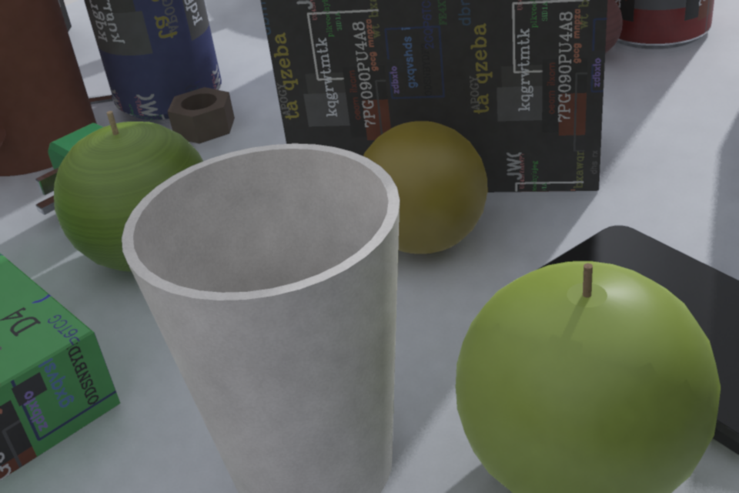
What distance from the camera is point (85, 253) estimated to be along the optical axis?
39.2 cm

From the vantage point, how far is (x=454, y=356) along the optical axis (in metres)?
0.34

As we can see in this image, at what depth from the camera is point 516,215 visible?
0.42m

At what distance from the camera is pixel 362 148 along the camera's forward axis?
430 mm

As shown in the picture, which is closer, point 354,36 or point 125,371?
point 125,371

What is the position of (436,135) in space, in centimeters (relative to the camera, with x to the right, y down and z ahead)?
(2.7, -4.5, 37.2)

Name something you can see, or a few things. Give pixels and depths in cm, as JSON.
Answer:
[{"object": "nut", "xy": [202, 115], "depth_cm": 50.0}]

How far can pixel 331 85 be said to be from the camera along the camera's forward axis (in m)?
0.41

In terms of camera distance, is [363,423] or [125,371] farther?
[125,371]

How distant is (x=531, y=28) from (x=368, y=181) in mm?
155

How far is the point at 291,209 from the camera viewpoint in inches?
11.34

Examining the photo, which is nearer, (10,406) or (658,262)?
(10,406)

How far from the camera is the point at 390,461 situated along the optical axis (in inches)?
11.78

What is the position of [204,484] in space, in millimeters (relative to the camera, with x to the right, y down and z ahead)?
(-56, 80, 307)

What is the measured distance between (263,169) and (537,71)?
16.3 cm

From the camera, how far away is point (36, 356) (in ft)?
1.03

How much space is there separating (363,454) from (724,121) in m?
0.29

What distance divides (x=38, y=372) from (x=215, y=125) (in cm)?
22.6
